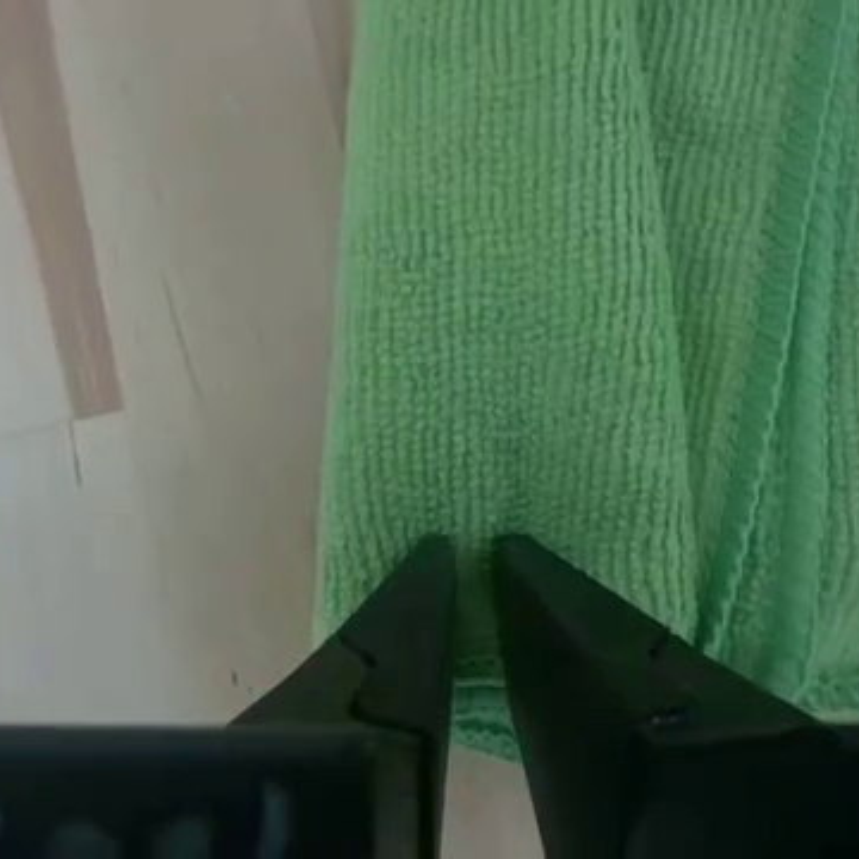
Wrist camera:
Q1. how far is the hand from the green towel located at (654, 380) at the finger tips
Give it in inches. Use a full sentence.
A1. The gap between the jaw tips and the green towel located at (654, 380) is about 1.4 in.

